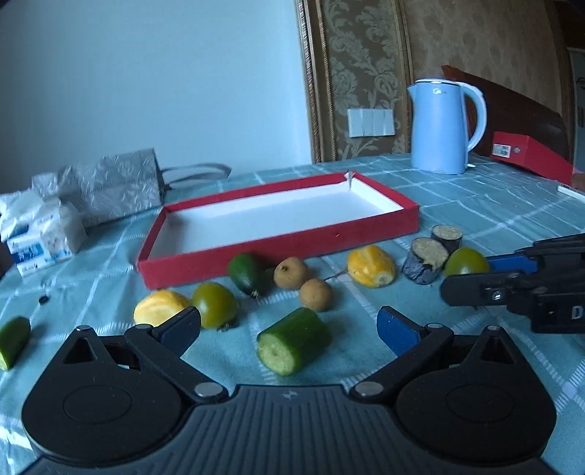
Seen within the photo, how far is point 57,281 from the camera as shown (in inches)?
10.79

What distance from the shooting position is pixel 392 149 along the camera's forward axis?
0.852 meters

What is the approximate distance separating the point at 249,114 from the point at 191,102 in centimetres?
18.1

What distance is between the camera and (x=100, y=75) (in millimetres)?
545

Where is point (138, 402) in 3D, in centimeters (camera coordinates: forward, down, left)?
(4.8, 3.6, 3.5)

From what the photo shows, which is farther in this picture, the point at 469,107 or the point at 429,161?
the point at 469,107

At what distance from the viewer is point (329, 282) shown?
24.4cm

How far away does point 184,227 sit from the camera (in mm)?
388

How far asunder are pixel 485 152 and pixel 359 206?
88.8 cm

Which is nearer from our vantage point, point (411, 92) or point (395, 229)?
point (395, 229)

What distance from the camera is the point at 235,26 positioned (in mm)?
614

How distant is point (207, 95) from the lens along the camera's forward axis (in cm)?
69.0

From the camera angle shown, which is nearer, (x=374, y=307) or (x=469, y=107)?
(x=374, y=307)

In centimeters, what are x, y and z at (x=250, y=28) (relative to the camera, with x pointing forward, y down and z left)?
(63.0, -64.9, 11.7)

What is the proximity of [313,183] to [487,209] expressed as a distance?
0.990 ft

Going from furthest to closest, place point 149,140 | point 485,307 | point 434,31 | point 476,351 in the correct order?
point 434,31 > point 149,140 > point 485,307 > point 476,351

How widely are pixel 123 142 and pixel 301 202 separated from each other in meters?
0.607

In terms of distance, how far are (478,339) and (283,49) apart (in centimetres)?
88.5

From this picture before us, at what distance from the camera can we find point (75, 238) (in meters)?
0.356

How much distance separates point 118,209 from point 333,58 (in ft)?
2.298

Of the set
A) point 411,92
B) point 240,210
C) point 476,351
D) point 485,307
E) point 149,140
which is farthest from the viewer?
point 149,140

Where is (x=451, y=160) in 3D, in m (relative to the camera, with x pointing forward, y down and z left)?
(0.552, -0.201, -0.389)

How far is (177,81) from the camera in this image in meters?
0.642
